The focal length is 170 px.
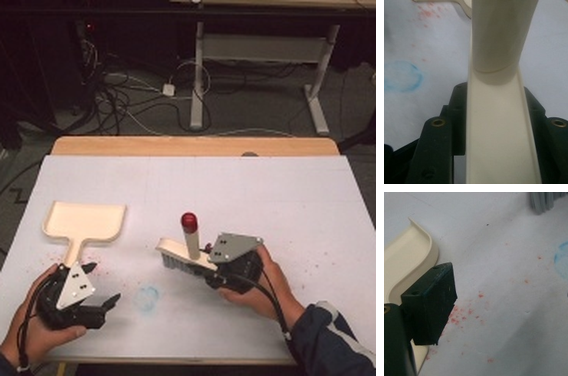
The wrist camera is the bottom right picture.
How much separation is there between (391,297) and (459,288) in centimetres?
6.7

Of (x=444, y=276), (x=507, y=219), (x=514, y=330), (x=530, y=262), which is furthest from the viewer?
(x=507, y=219)

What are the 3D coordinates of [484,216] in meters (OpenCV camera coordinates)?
(0.012, -0.089, 0.217)

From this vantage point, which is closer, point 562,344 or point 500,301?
point 562,344

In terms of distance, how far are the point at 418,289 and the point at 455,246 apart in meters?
0.135

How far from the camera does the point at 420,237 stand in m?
0.235

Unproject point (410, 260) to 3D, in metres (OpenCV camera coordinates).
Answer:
(-0.080, -0.029, 0.223)

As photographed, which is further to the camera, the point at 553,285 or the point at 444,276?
the point at 553,285

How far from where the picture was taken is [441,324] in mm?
91

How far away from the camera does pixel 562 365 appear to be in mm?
109

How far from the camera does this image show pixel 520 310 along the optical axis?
5.52 inches

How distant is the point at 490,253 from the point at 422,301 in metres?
0.120

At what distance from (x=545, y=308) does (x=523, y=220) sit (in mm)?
110

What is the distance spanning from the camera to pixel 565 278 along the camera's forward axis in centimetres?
13.8

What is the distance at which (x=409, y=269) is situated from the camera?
8.49 inches

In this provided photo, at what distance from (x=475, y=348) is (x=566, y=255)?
4.65 inches

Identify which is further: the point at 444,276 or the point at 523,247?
the point at 523,247

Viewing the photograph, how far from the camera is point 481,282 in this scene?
16.8cm

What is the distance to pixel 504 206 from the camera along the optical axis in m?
0.213

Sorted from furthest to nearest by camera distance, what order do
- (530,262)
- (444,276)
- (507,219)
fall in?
(507,219), (530,262), (444,276)

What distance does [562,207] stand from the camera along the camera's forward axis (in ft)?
0.580

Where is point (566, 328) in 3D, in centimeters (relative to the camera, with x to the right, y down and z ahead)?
(7.0, 3.4, 11.9)

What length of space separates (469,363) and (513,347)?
38 mm
